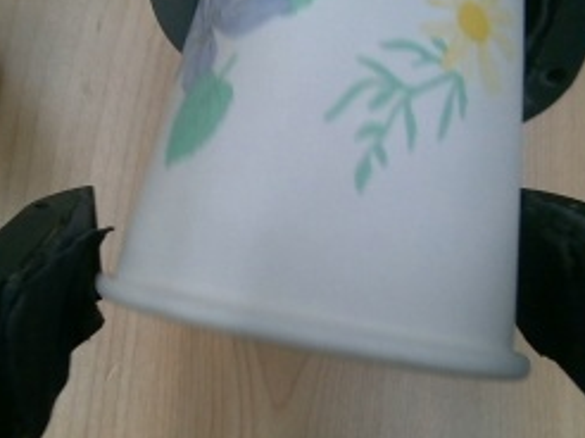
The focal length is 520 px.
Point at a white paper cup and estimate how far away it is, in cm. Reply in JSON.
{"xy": [324, 222], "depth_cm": 6.3}
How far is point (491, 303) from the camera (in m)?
0.06
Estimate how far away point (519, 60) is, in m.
0.07
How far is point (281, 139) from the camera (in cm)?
6.3
